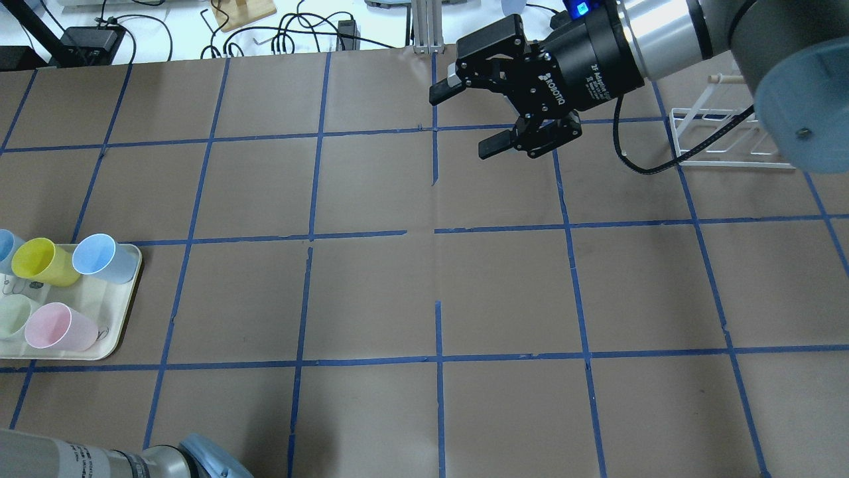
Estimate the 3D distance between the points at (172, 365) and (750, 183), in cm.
111.6
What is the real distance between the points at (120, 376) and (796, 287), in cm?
118.0
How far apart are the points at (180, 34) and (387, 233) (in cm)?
88.5
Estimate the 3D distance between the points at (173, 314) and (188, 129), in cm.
42.3
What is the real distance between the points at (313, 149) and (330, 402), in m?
0.515
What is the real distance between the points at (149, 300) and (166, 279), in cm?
4.8
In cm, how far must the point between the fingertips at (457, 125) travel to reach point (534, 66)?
10.4
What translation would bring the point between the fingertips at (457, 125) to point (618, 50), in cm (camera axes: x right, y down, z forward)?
11.6, -2.9, -11.5
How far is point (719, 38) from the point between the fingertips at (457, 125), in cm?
22.9
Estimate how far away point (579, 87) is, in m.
0.382
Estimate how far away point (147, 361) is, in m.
0.808
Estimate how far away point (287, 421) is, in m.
0.754
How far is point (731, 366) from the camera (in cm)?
75.8
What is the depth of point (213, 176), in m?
0.959
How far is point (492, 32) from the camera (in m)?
0.385
